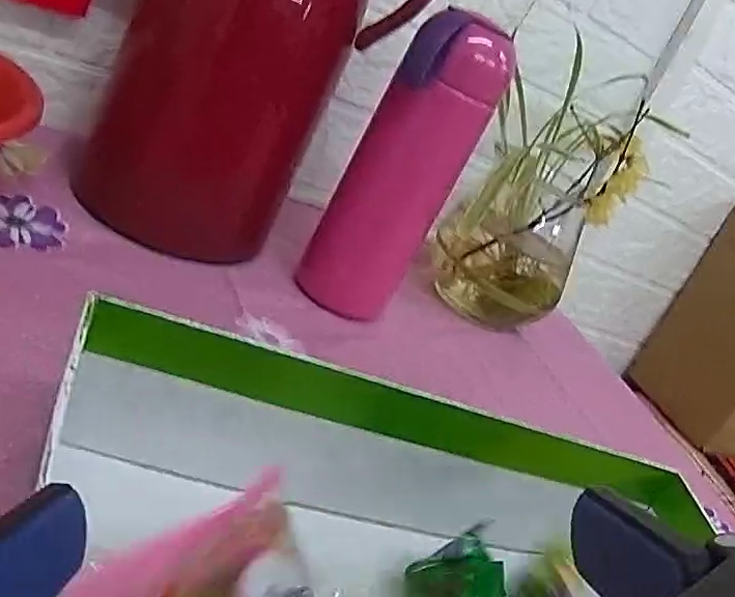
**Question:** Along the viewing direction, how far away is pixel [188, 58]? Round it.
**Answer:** 41 cm

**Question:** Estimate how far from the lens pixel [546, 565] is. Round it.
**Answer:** 34 cm

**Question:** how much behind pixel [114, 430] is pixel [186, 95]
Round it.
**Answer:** 15 cm

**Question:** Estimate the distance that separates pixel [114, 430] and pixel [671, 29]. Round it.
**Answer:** 60 cm

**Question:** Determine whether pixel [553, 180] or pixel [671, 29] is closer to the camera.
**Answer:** pixel [553, 180]

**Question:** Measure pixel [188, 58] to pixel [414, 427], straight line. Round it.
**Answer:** 25 cm

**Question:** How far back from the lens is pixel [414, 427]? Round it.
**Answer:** 30 cm

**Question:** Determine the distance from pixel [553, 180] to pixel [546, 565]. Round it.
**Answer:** 29 cm

